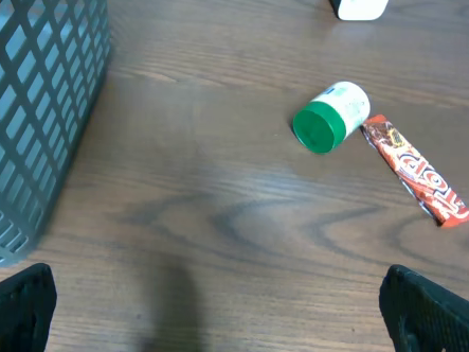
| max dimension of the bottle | 102 millimetres. |
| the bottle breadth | 62 millimetres. |
